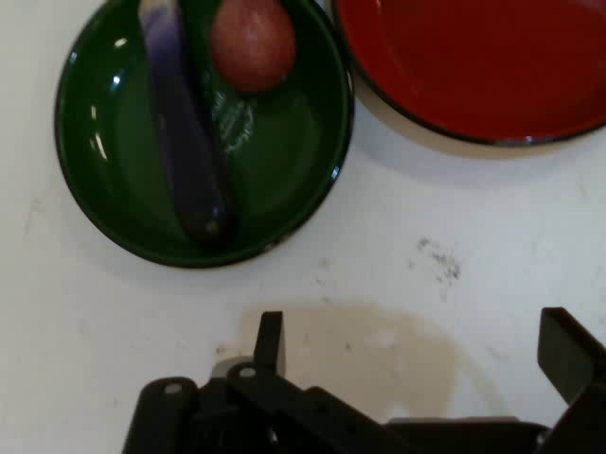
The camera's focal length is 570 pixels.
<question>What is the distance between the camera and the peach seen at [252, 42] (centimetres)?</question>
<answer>37.9 centimetres, roughly.</answer>
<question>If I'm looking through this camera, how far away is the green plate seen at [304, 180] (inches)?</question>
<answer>Around 16.3 inches.</answer>
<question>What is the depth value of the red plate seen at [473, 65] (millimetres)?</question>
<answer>Roughly 405 millimetres from the viewpoint.</answer>
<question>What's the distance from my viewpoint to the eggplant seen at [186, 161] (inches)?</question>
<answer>Depth: 15.4 inches.</answer>
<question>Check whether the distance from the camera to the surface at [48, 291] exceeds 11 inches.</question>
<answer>yes</answer>
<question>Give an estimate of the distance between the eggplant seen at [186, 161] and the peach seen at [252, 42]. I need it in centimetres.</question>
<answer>9.1 centimetres</answer>
